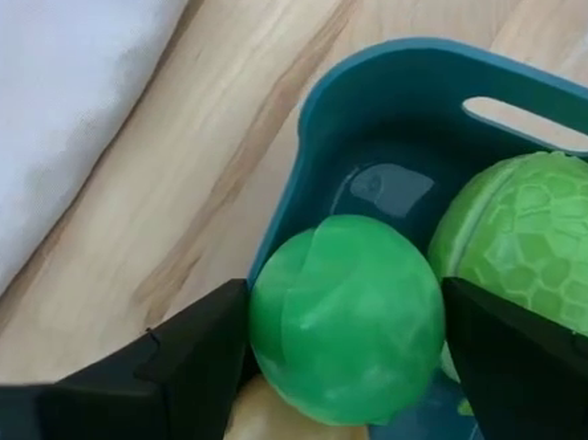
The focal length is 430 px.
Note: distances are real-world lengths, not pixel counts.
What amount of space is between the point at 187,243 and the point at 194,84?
5.3 cm

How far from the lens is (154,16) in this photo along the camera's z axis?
13.0 centimetres

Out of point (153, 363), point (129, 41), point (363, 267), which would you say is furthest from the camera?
point (129, 41)

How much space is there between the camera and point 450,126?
11.8 cm

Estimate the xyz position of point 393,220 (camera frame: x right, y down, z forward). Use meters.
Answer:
(0.032, 0.000, 0.136)

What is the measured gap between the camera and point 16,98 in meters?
0.129

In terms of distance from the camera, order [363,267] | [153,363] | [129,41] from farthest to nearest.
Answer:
[129,41], [363,267], [153,363]

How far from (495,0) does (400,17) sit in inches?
1.26

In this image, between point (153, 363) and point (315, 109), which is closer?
point (153, 363)

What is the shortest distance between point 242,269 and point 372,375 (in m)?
0.074

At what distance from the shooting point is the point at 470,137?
12.0 centimetres

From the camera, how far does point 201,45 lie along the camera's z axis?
0.468 ft

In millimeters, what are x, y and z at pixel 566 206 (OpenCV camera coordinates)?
(61, -3, 95)

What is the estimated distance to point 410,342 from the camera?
3.14 inches

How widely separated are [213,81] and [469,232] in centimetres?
9.4

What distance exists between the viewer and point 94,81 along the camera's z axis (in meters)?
0.130

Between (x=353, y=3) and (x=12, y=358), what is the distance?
16.6 centimetres

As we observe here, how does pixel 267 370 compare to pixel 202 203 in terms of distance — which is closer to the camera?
pixel 267 370

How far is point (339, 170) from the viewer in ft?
0.438

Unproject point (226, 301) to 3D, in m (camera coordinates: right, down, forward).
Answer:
(-0.014, 0.017, 0.089)

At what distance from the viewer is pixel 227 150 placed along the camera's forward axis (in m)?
0.142

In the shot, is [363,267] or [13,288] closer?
[363,267]

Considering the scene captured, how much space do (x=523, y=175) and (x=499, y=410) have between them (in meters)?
0.053
